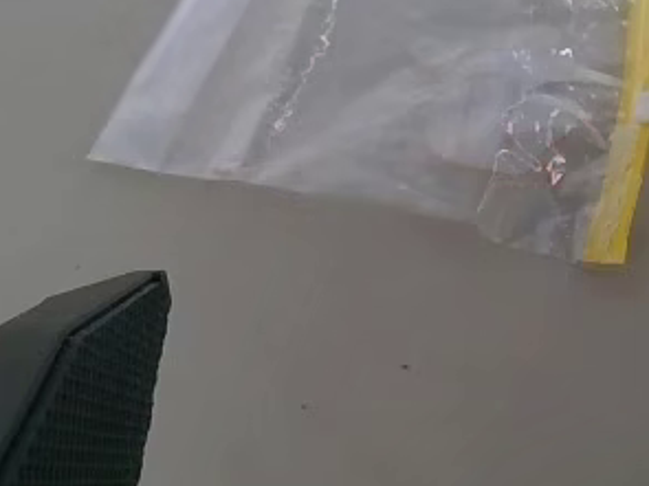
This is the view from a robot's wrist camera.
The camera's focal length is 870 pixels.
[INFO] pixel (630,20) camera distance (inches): 10.0
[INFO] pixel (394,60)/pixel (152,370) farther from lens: pixel (394,60)
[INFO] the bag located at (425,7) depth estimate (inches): 10.2
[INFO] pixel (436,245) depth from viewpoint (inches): 8.1
